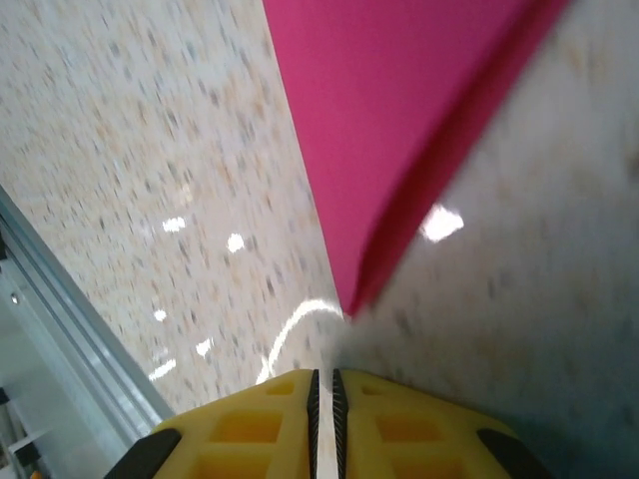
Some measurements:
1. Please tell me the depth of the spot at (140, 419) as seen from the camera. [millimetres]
About 207 millimetres.
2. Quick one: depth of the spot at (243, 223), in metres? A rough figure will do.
About 0.10 metres.
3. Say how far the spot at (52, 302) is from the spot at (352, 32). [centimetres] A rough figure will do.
About 27 centimetres.
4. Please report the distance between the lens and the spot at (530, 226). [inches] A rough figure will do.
About 2 inches.
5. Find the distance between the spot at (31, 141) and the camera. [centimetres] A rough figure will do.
About 18 centimetres.
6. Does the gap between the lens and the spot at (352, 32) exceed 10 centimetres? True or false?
False.
